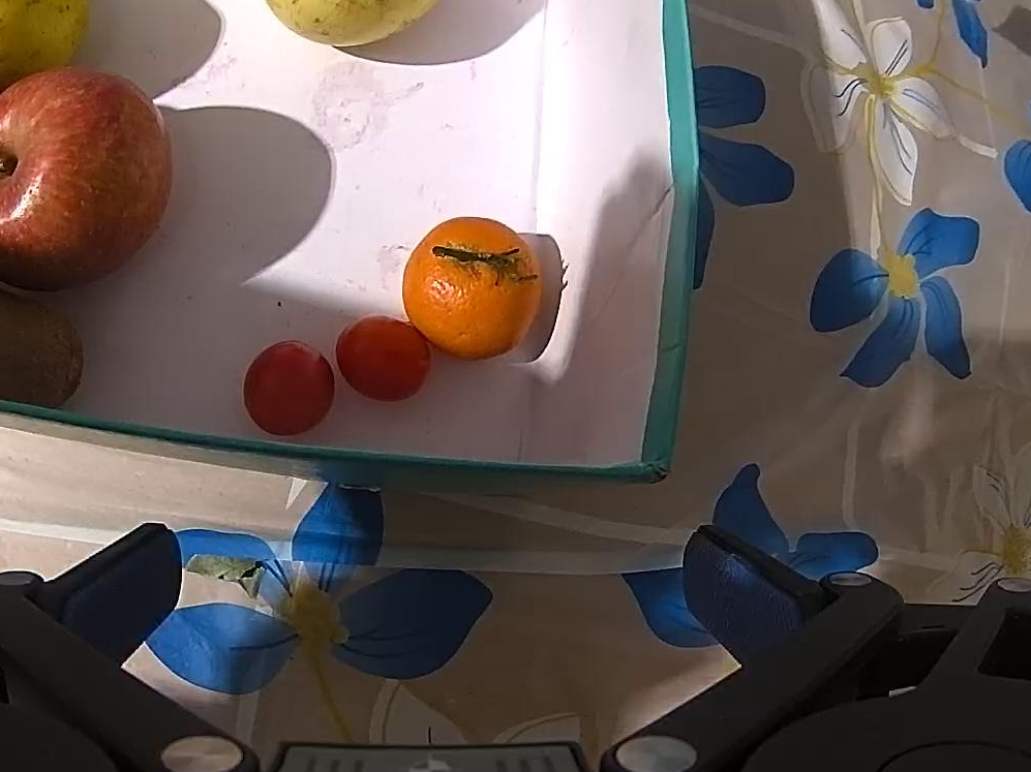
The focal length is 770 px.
Input: Hauling the red apple over to the mandarin at (473, 274), which side of the red apple is the trailing side, left or right?
Output: left
Input: Was the camera aimed too far left to have the red apple centred?
Output: no
